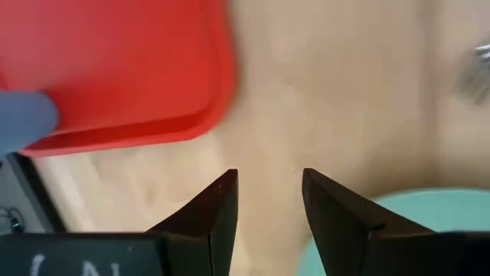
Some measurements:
Query: Estimate the distance between the fingertips and the red tray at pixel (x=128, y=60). In centimetres, please.
Result: Approximately 22 cm.
Query: Please state the horizontal and vertical adjustment that aligns the gripper's axis with the teal plate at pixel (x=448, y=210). In centimetres, please.
Result: Move 15 cm to the right and 6 cm down.
Query: How far in front of the end effector tip, along its axis, is the teal plate in centimetres?
Result: 7 cm forward.
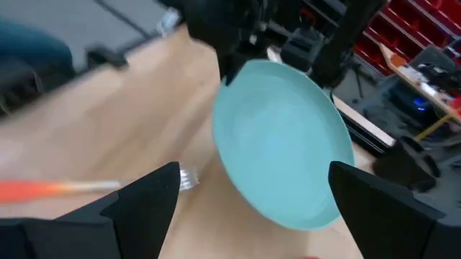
Query: Estimate the distance between the fingertips and the teal plate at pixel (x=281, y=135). In centimetres, please.
Result: Approximately 25 cm.
